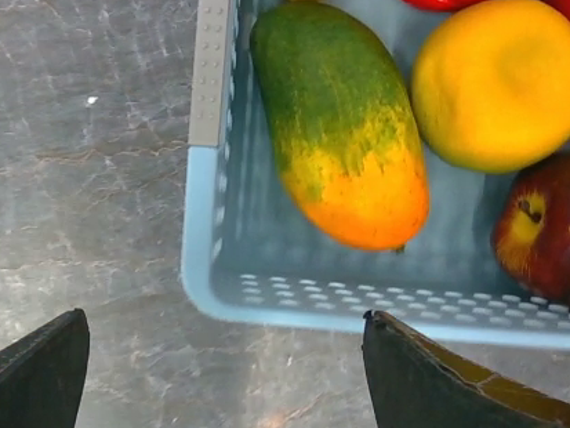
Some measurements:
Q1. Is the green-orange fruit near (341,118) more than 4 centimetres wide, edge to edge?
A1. Yes

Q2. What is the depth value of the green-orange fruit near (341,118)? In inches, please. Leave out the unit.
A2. 8.9

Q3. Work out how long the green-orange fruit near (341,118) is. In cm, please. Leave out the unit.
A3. 11.3

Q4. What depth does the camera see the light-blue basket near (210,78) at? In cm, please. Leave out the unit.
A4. 19.8

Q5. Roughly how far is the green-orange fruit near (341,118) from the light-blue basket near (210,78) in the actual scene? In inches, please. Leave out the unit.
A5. 2.4

